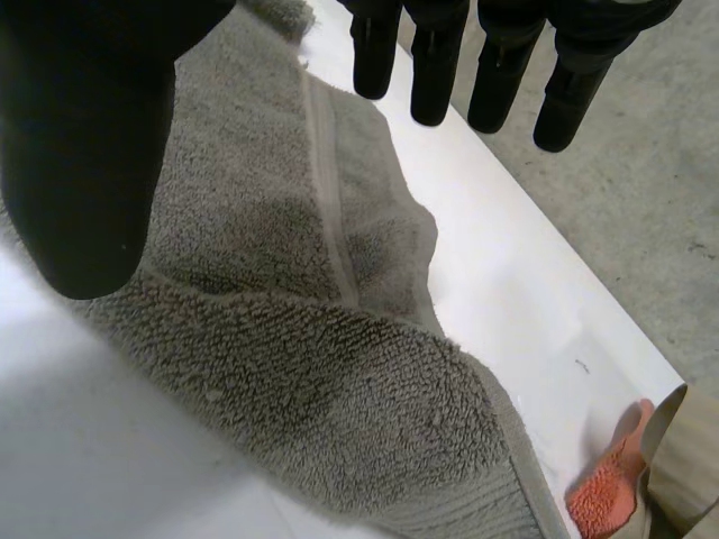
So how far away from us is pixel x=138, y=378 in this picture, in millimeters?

148 mm.

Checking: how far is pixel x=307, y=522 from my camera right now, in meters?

0.154 m.

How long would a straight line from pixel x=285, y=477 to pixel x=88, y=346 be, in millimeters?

81 mm.

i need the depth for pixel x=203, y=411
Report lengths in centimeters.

15.3 cm.

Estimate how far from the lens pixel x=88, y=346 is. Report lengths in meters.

0.145 m.

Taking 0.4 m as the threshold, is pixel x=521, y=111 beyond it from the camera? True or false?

True.

